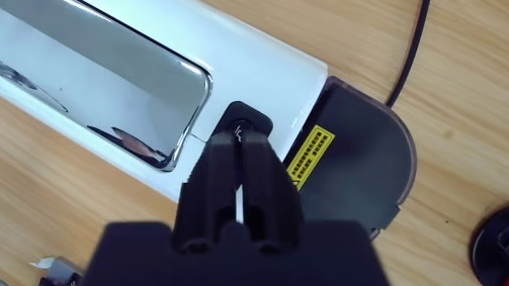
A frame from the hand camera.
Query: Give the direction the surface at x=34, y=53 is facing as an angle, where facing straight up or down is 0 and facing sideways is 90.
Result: ~7 degrees
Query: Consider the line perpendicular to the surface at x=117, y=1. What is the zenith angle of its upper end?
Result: ~33 degrees
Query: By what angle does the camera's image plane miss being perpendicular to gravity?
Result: ~12 degrees
